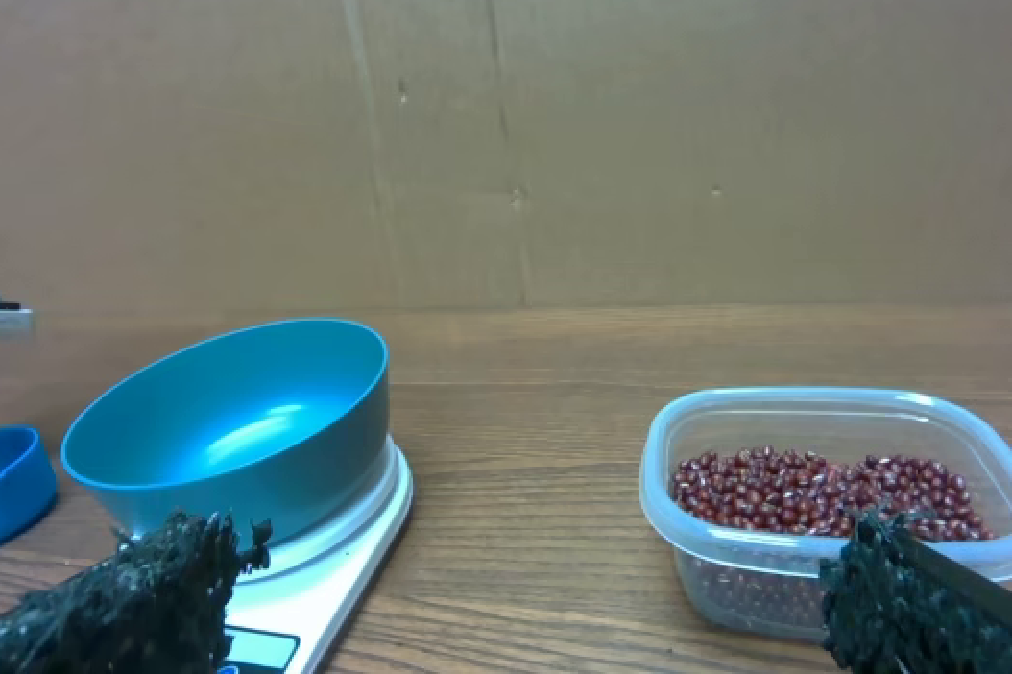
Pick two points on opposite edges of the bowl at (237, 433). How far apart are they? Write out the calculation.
Actual size ≈ 16.4 cm
Edges: (68, 431), (386, 431)
Apparent size = 386 - 68 = 318 px
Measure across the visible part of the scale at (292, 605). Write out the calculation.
Actual size ≈ 4.9 cm
Edges: (283, 542), (364, 593)
Apparent size = √((364 - 283)² + (593 - 542)²) = 96 px
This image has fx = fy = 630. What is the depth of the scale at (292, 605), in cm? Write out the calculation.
Depth = focal length × actual size / apparent size = 630 × 4.9 / 96 = 32.2 cm
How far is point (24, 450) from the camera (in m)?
0.436
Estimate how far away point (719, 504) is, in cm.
30.2
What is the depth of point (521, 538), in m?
0.356
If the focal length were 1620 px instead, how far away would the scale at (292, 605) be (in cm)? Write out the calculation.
Depth = focal length × actual size / apparent size = 1620 × 4.9 / 96 = 82.7 cm
